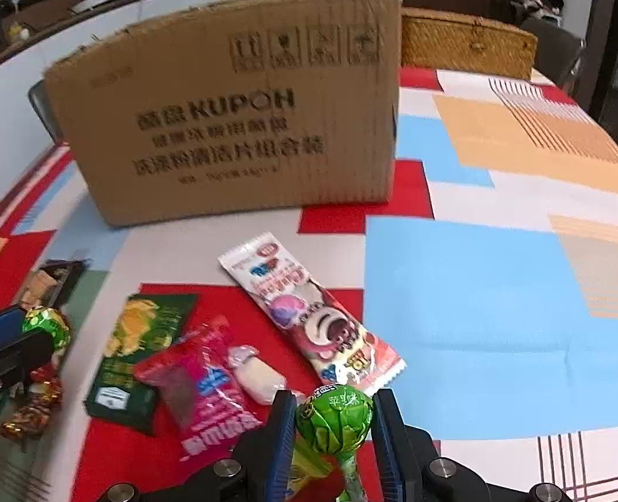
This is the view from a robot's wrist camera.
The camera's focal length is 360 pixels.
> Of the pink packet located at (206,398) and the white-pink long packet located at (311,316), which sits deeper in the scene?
The white-pink long packet
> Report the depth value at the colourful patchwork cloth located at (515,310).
0.188 m
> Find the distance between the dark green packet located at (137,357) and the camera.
0.179 m
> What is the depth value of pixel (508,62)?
0.501 m
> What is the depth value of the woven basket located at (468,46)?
0.490 m
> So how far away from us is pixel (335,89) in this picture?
0.199 m
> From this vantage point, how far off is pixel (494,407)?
0.149 m
